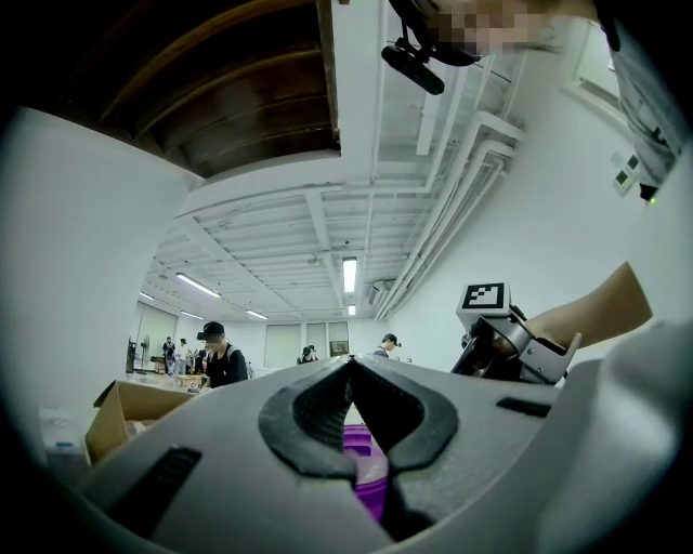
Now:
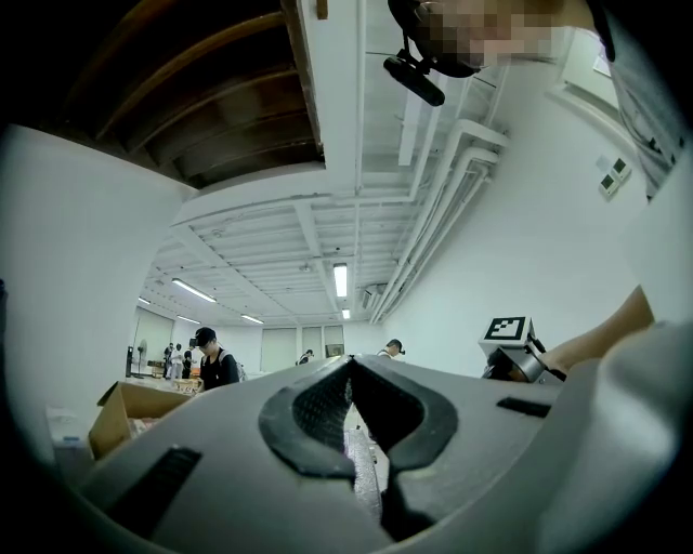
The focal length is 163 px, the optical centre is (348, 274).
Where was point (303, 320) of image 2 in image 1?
[308, 316]
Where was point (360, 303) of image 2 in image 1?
[366, 299]
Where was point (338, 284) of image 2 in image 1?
[346, 278]
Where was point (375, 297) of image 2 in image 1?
[382, 293]
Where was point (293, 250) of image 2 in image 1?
[302, 243]
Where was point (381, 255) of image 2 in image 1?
[391, 250]
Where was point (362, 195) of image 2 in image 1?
[377, 185]
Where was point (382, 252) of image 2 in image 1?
[393, 246]
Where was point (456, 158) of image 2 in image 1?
[473, 150]
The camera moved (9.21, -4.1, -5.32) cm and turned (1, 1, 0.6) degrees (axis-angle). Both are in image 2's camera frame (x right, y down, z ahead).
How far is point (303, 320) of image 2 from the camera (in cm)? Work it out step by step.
In image 1: (308, 316)
Lens distortion: small
With the camera's turn undone = (308, 316) rotated by (-1, -1, -0.6) degrees = (305, 320)
Shift in x = 305 - 303 = 2 px, too small to triangulate
Depth ≈ 447.3 cm
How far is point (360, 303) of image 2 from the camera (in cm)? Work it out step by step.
In image 1: (366, 299)
Lens distortion: small
With the camera's turn undone = (366, 299) rotated by (-1, -1, -0.6) degrees = (363, 302)
Shift in x = 363 - 360 = 3 px, too small to triangulate
Depth ≈ 430.4 cm
